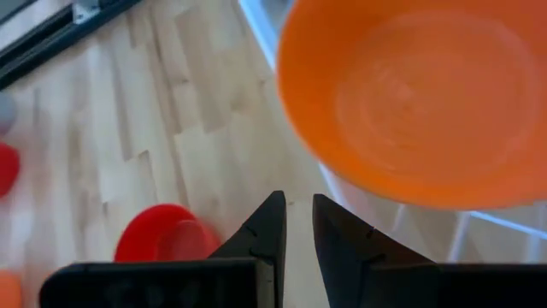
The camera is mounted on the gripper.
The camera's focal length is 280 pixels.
how far is the red mini bowl seen at x=166, y=235 off the gripper centerline, left or right?
Answer: 0.140 m to the left
From the tips of the fingers, how far is it to the orange mini bowl seen at x=411, y=76?
Answer: 0.071 m
How far ahead, along the approach direction, is the red mini bowl seen at x=166, y=235 from the gripper fingers?
Answer: 0.177 m
by how far is the red mini bowl seen at x=166, y=235 above or below the gripper axis in the wrist cam image
Answer: 0.143 m down
